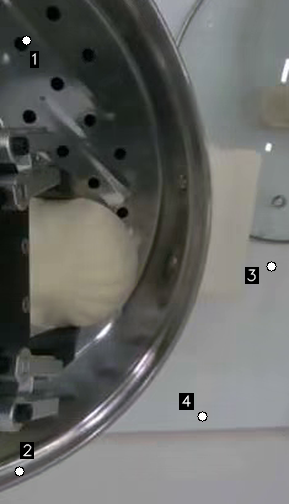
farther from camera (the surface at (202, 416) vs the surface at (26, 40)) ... surface at (202, 416)
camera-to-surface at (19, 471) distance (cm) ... 21.6
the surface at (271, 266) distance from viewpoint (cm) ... 45.5
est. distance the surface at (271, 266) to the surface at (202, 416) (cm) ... 21.4
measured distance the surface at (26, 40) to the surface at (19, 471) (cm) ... 22.5
